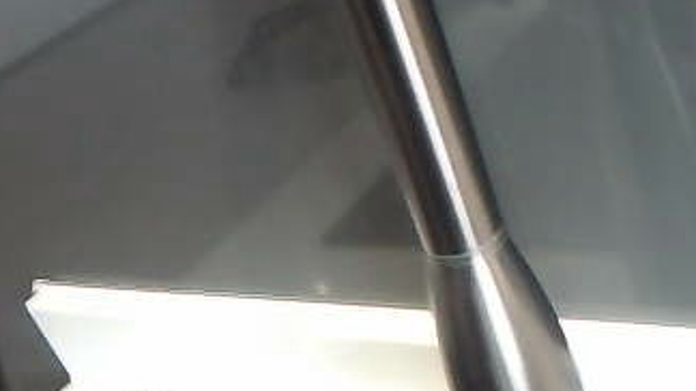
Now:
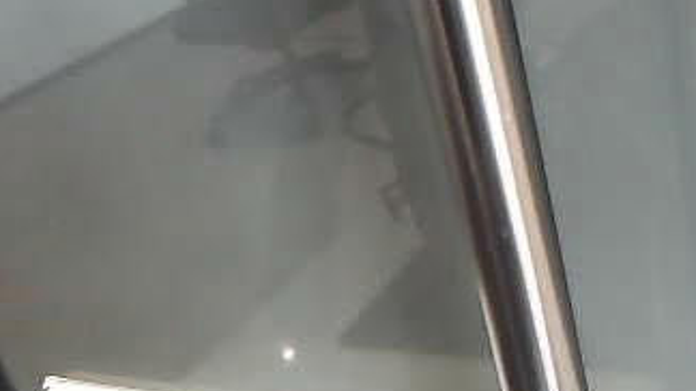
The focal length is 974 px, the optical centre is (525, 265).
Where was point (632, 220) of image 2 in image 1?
[563, 72]
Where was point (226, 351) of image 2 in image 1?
[202, 243]
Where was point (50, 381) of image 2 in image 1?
[47, 286]
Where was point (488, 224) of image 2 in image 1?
[381, 59]
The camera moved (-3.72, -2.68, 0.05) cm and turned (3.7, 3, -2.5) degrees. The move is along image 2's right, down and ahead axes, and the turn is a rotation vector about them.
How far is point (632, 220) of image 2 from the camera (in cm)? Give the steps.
Same point in image 1: (563, 72)
Lens distortion: small
With the camera's turn undone = (563, 72) rotated by (-3.7, -3, 2.5) degrees = (519, 137)
Disparity in x = 519 - 632 = -113 px
Pixels from centre = 519 - 525 = -6 px
Depth = (focal length * move right - pixels from centre * move ahead) / disparity = (974 * (-3.72) - (-6) * 0.05) / (-113) = (-3623.28 - (-0.3)) / (-113) = -3622.98 / (-113) = 32.1 cm
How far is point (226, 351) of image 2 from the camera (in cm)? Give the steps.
Same point in image 1: (202, 243)
Lens distortion: small
With the camera's turn undone = (202, 243) rotated by (-3.7, -3, 2.5) degrees = (144, 291)
Disparity in x = 144 - 226 = -82 px
Pixels from centre = 144 - 525 = -381 px
Depth = (focal length * move right - pixels from centre * move ahead) / disparity = (974 * (-3.72) - (-381) * 0.05) / (-82) = (-3623.28 - (-19.05)) / (-82) = -3604.23 / (-82) = 44.0 cm
